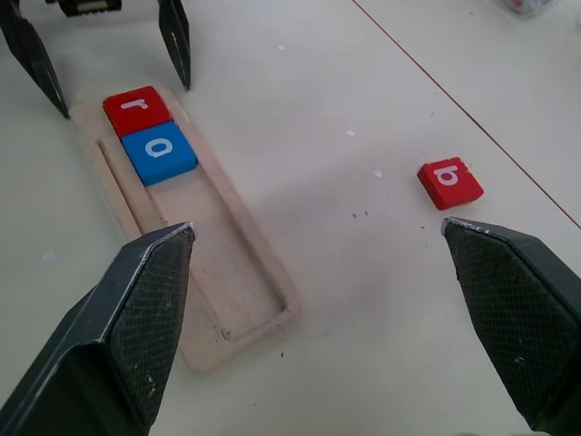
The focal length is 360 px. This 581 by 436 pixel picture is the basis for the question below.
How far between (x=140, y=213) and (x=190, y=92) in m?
0.093

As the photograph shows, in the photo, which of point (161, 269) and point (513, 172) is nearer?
point (161, 269)

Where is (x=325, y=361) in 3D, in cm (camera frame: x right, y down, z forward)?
(1.8, 6.6, 16.3)

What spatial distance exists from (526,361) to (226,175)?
6.61 inches

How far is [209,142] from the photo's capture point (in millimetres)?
216

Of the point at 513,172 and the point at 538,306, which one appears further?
the point at 513,172

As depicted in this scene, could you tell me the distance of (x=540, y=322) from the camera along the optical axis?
0.210ft

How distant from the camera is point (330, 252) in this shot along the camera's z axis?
191mm

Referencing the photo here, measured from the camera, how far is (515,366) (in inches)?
2.81

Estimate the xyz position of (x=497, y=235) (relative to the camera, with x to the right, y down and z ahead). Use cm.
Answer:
(4.6, 0.4, 7.8)

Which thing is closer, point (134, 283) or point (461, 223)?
point (134, 283)

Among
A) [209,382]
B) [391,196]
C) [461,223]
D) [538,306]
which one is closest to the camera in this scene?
[538,306]

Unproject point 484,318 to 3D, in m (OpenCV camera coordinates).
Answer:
(0.046, 0.023, 0.082)

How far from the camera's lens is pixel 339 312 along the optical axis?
0.176 meters

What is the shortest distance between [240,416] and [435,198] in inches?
6.26

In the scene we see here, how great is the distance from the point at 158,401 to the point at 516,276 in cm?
7.6

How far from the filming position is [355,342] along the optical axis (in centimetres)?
16.8

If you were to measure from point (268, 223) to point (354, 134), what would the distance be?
0.293 ft

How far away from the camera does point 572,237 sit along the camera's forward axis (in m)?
0.218

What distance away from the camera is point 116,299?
61 millimetres

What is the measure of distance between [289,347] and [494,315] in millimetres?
105

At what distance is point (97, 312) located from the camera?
0.059m

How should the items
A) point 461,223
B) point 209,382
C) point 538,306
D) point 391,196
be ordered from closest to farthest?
1. point 538,306
2. point 461,223
3. point 209,382
4. point 391,196
